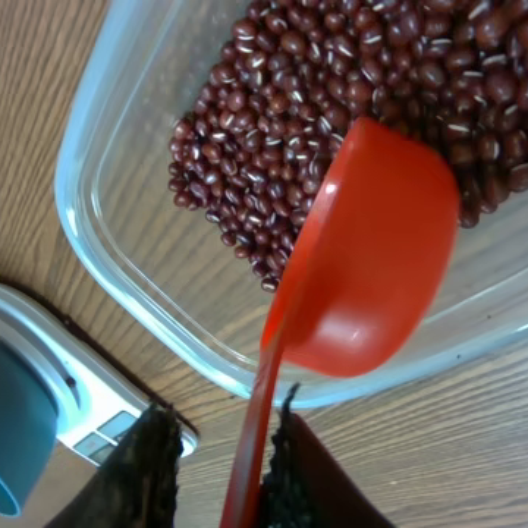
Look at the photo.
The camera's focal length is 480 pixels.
Is the plastic tub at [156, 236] sitting left or right of the fingertips?

left

What distance is the plastic tub from the camera at (millimeters)? Digits only.

254

